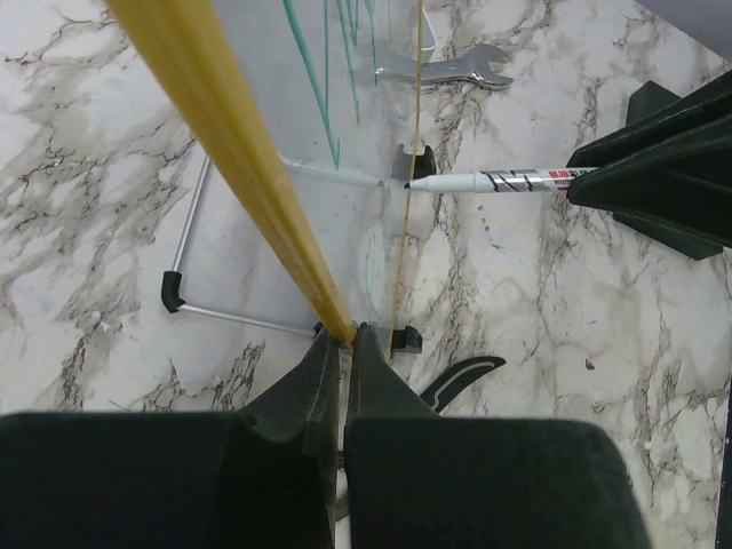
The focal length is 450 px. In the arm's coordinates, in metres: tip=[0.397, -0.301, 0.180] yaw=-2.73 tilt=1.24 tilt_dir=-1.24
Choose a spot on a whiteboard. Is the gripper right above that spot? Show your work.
Whiteboard: at (246, 246)
Spot straight below the gripper: (300, 391)
Offset right in the image ≈ -0.044 m
Offset up in the image ≈ 0.098 m
Image right, in the arm's axes = (cos(yaw), sin(yaw)) = (cos(-2.73), sin(-2.73)) = (-0.916, -0.400)
Image up, in the arm's axes = (-sin(yaw), cos(yaw)) = (0.400, -0.916)
Move = offset right * image right + offset up * image up = -0.044 * (-0.916, -0.400) + 0.098 * (0.400, -0.916) = (0.080, -0.072) m
Target = tip + move = (0.397, -0.301) + (0.080, -0.072) = (0.477, -0.373) m
Distance to move = sqrt(0.080^2 + (-0.072)^2) = 0.108 m
Lined up (within 0.02 m)? 0.108 >= 0.02, so no
